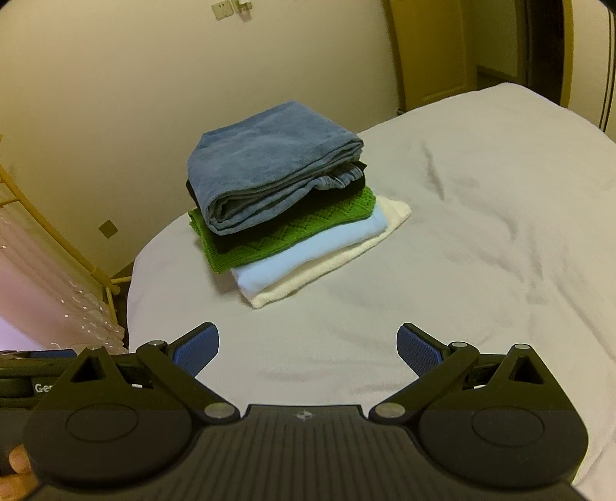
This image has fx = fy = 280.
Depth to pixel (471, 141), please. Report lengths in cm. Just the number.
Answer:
57.7
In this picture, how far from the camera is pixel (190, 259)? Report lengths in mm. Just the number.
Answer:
579
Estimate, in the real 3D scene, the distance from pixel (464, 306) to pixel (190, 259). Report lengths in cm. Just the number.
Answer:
52.4
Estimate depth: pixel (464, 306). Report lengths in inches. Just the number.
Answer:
15.3
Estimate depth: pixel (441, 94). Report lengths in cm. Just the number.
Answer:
150.7
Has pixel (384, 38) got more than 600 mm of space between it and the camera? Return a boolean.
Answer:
True
